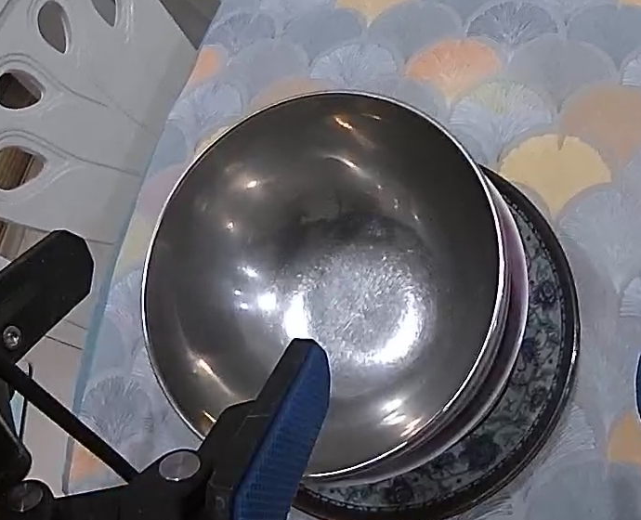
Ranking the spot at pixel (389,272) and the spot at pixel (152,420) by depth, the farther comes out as the spot at pixel (152,420).
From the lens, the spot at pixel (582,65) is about 28.4 cm away.
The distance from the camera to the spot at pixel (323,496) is 23.6 cm.
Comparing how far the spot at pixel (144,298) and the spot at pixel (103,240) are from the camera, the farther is the spot at pixel (103,240).
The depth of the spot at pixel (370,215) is 19.3 cm.
